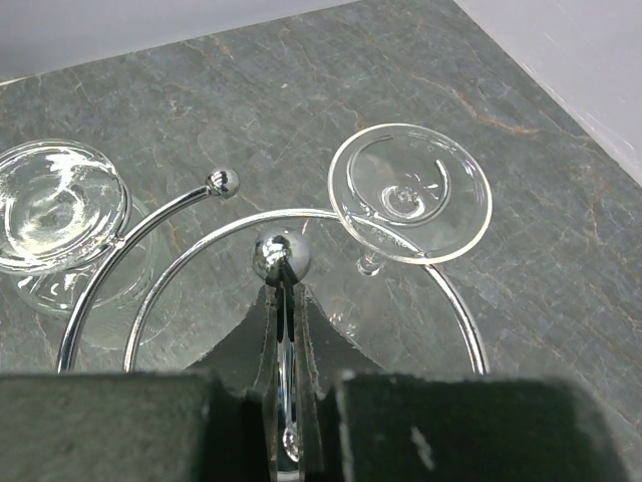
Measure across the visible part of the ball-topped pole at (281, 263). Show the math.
Real span: about 1.7 cm
Endpoints: (281, 227), (281, 284)
Span in the image = 284 - 227 = 57 px
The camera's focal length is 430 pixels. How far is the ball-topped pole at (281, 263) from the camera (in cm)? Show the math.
Distance = focal length * real span / span in the image = 430 * 1.7 / 57 = 12.8 cm
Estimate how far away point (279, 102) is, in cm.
56.5
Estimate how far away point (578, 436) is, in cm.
3.1
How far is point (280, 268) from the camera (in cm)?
13.0
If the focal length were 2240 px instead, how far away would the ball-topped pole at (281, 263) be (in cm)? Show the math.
Distance = focal length * real span / span in the image = 2240 * 1.7 / 57 = 66.8 cm
